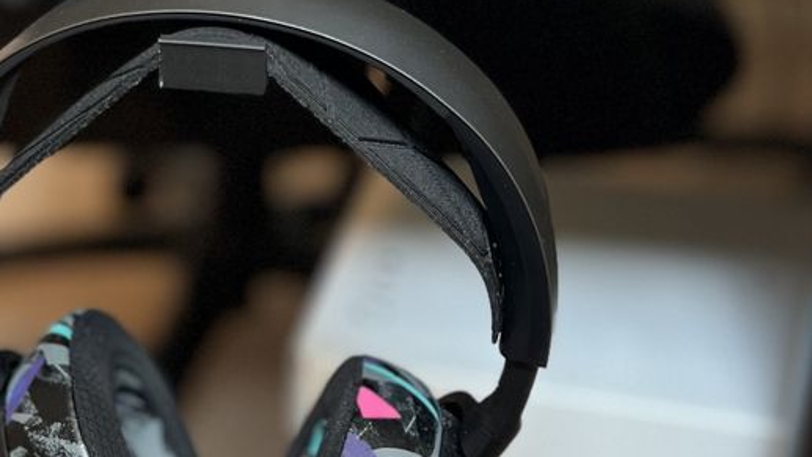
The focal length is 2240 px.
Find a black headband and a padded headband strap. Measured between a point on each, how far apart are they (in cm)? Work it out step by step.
Black headband: at (307, 84), depth ≈ 57.7 cm
Padded headband strap: at (319, 104), depth ≈ 57.8 cm
Offset across the image ≈ 0.6 cm
Depth offset = 57.8 − 57.7 = 0.1 cm
Straight-line distance = √(offset across the image² + depth offset²) = √(0.6² + 0.1²) = 0.6 cm
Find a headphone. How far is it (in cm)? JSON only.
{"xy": [118, 429], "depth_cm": 65.3}
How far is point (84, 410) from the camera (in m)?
0.636
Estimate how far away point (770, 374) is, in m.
0.831
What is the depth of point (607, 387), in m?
0.822
